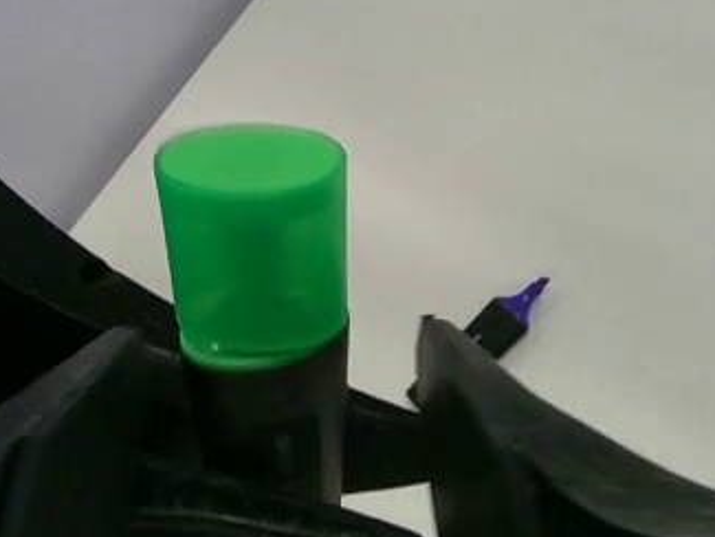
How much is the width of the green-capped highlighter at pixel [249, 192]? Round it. I'd say 3 centimetres.
